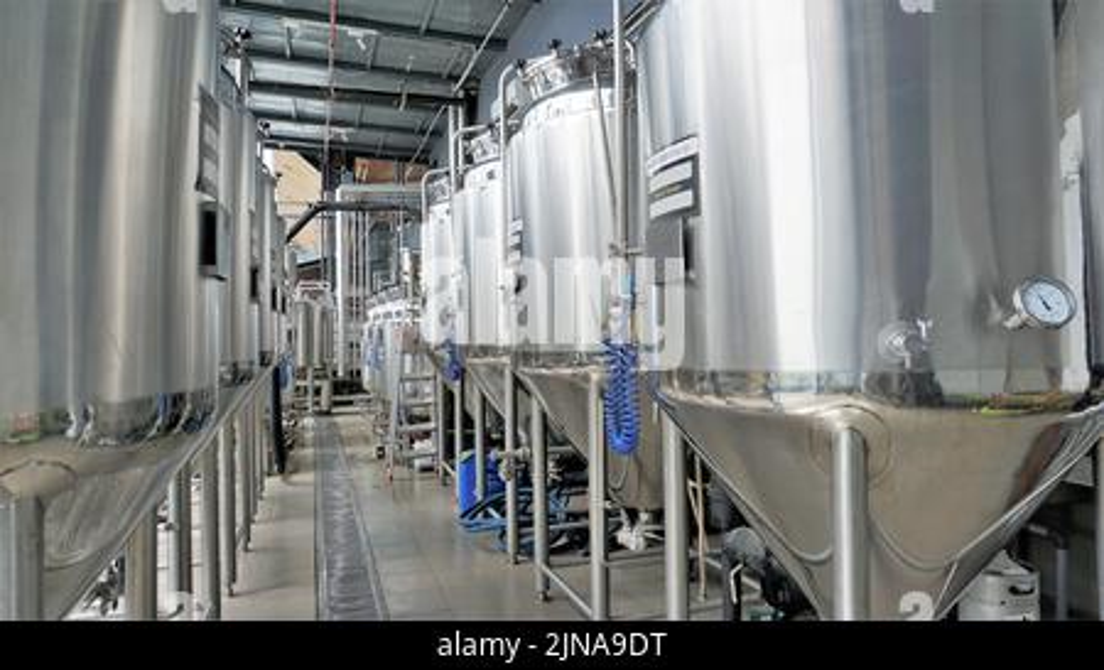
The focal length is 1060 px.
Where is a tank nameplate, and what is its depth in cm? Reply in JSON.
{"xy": [207, 146], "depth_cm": 365.7}
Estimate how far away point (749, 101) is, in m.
3.718
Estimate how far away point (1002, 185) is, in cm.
352.6
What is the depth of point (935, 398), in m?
3.459
